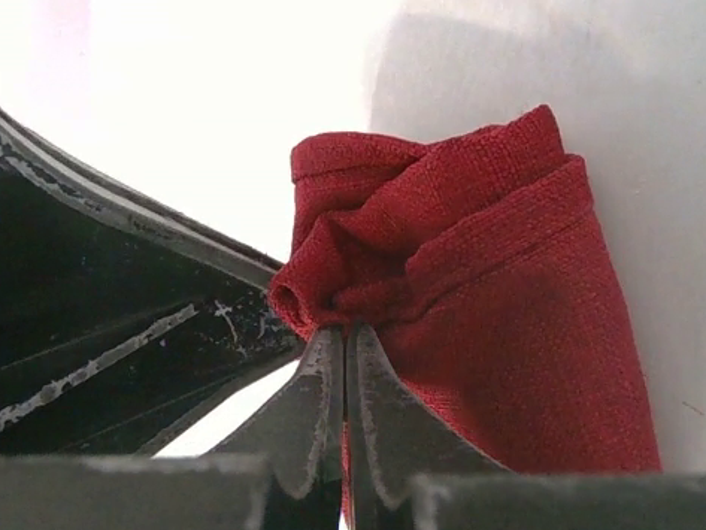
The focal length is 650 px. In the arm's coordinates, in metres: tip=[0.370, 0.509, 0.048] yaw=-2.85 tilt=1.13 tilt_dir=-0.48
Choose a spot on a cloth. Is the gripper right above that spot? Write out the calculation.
Cloth: at (451, 248)
Going straight down, the gripper lands at: (346, 336)
Error right in the picture ~ 0.031 m
Error up in the picture ~ 0.025 m
Picture right, in the arm's axes = (cos(yaw), sin(yaw)) = (cos(-2.85), sin(-2.85)) = (-0.958, -0.287)
Picture up, in the arm's axes = (-sin(yaw), cos(yaw)) = (0.287, -0.958)
Move = error right * picture right + error up * picture up = 0.031 * (-0.958, -0.287) + 0.025 * (0.287, -0.958) = (-0.023, -0.033) m
Target = tip + move = (0.370, 0.509) + (-0.023, -0.033) = (0.347, 0.476) m
Length of the move = sqrt((-0.023)**2 + (-0.033)**2) = 0.040 m
Lined up (within 0.02 m)? 0.040 >= 0.02, so no
